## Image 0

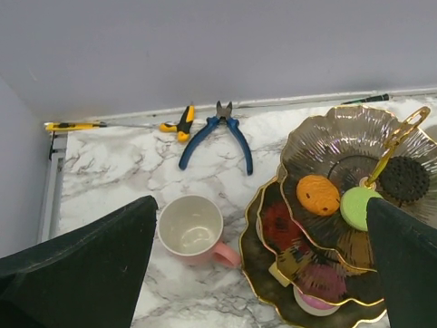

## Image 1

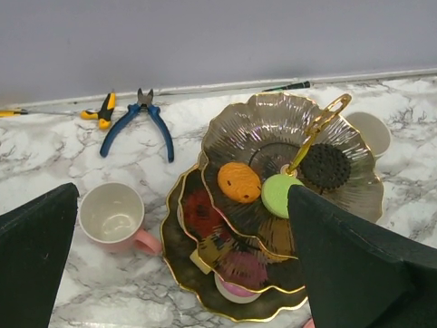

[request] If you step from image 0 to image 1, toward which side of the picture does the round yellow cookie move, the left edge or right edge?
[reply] Left edge.
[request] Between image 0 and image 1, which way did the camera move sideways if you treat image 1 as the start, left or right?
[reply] Left.
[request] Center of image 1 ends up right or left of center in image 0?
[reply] Right.
